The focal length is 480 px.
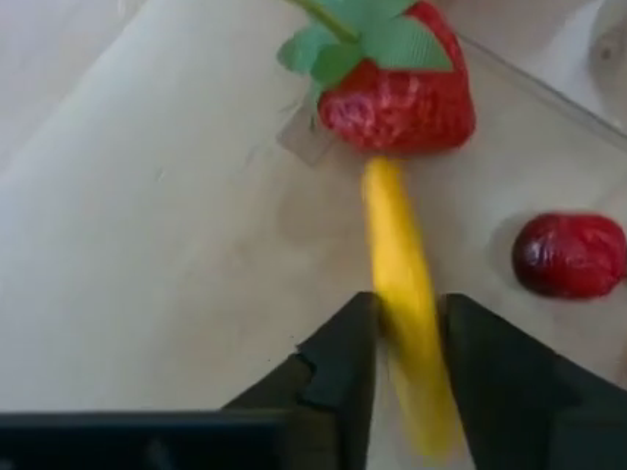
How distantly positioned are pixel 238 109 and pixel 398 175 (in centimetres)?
4.1

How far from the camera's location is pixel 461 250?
109mm

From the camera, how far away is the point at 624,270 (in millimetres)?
97

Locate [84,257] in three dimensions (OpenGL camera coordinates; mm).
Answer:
(-53, -5, -117)

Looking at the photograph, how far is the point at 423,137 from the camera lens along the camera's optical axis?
0.094 m

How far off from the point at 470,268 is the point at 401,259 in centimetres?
2.1

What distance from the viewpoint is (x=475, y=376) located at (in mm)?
82

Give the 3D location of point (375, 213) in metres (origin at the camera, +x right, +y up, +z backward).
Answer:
(0.014, 0.005, -0.102)

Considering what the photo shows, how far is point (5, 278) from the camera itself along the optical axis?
119 millimetres

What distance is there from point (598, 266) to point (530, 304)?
0.73 inches

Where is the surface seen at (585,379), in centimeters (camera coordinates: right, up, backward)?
(3.8, -2.0, -6.2)

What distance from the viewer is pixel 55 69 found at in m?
0.118

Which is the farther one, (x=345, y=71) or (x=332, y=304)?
(x=332, y=304)

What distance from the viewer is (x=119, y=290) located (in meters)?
0.116

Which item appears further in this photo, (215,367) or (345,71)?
(215,367)

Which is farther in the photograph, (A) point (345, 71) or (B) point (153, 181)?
(B) point (153, 181)

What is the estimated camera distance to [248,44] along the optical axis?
114mm

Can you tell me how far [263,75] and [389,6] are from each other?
0.038 metres

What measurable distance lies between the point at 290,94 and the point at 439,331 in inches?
2.52

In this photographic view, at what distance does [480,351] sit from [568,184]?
5.3 centimetres

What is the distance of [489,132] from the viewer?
10.8 cm
